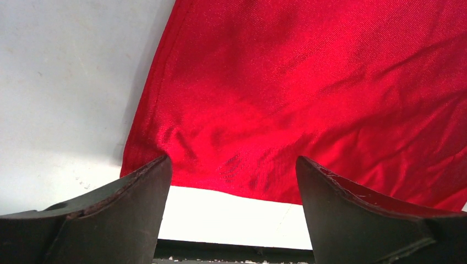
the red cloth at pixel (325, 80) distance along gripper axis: 4 centimetres.
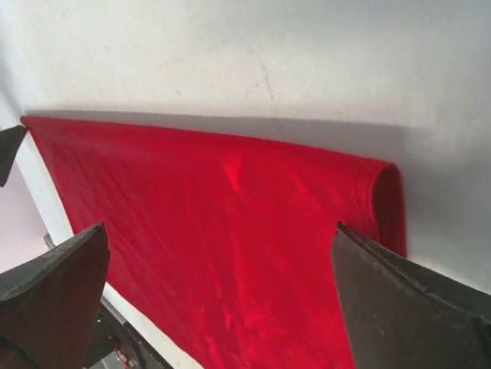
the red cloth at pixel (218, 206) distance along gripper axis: 5 centimetres.
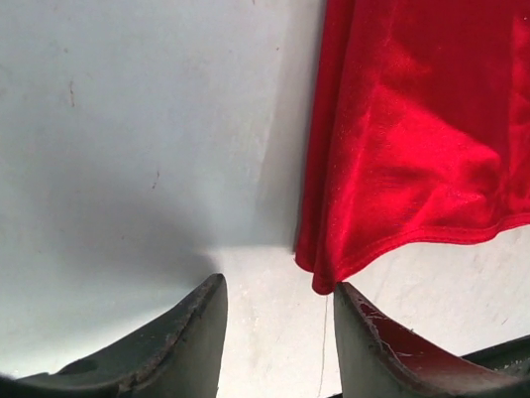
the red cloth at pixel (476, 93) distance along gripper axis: 7 centimetres.
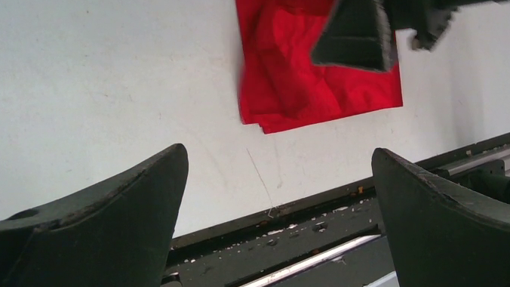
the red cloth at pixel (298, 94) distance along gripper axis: 18 centimetres.
